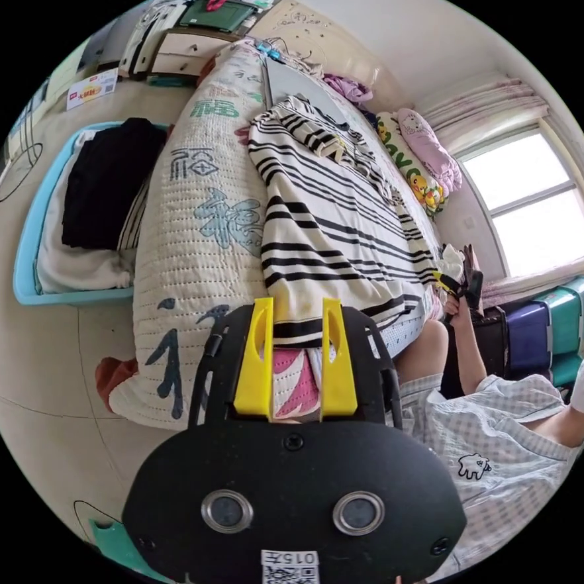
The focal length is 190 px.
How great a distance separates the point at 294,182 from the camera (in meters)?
0.240

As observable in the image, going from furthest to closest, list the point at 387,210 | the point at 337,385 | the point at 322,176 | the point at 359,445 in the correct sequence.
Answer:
the point at 387,210
the point at 322,176
the point at 337,385
the point at 359,445

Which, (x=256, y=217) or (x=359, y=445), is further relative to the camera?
(x=256, y=217)

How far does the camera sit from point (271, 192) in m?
0.208

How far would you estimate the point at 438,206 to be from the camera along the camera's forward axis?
127.9 cm

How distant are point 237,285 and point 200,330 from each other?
0.169 ft

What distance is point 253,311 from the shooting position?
10.6 centimetres

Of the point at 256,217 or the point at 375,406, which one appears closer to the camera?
the point at 375,406

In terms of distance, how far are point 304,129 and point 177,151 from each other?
23.7 centimetres

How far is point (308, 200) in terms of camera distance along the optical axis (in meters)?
0.247

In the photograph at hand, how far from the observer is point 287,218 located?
197mm

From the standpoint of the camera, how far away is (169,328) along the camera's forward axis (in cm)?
13.7

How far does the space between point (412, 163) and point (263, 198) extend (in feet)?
4.748

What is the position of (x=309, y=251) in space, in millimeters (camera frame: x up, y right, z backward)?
(46, 20, -209)

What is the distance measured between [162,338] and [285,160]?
281mm

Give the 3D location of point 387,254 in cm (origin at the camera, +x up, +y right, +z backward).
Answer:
(8.1, 20.3, -36.0)

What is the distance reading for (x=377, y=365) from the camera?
0.239 feet

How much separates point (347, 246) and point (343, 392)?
0.799 ft

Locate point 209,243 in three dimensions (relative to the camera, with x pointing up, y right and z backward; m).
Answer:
(0.046, -0.078, -0.164)

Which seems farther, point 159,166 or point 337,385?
point 159,166

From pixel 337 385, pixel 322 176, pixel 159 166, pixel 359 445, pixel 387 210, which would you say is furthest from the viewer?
pixel 387 210

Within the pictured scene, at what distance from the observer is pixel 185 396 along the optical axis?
0.123 meters

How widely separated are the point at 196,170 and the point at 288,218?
0.129 meters
